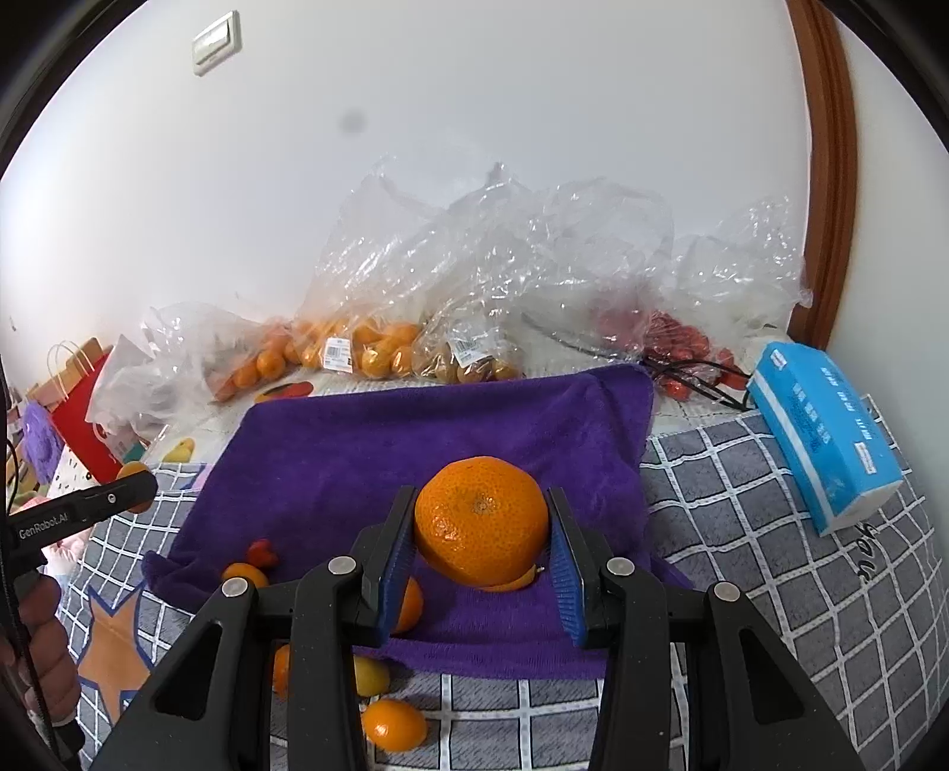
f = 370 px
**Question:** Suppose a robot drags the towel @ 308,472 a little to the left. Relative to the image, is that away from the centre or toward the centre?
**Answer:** away from the centre

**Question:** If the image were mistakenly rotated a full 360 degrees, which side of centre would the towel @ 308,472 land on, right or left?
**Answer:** left

